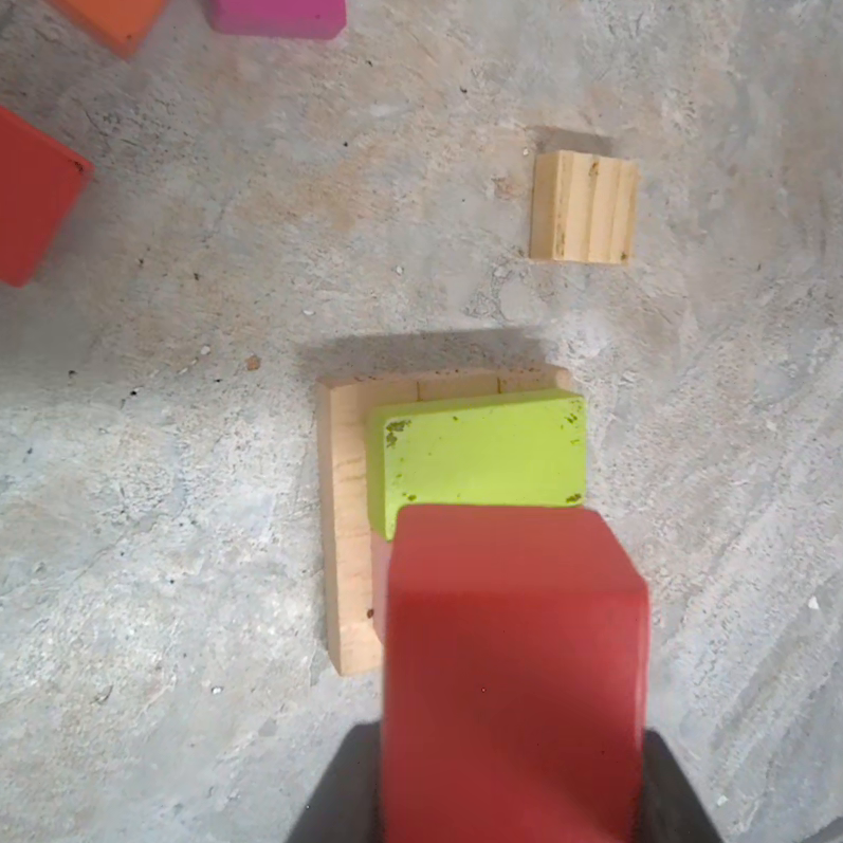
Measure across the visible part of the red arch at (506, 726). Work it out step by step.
Real span ≈ 2.9 cm
Opposite edges: (383, 724), (644, 729)
Span in the image = √((644 - 383)² + (729 - 724)²) = 261 px
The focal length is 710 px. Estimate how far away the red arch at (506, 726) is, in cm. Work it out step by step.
Depth = focal length · real span / span in the image = 710 · 2.9 / 261 = 7.9 cm
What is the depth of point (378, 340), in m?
0.203
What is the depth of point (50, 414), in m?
0.168
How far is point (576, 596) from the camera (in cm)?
7.8
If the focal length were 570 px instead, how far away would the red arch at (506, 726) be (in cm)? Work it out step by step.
Depth = focal length · real span / span in the image = 570 · 2.9 / 261 = 6.3 cm
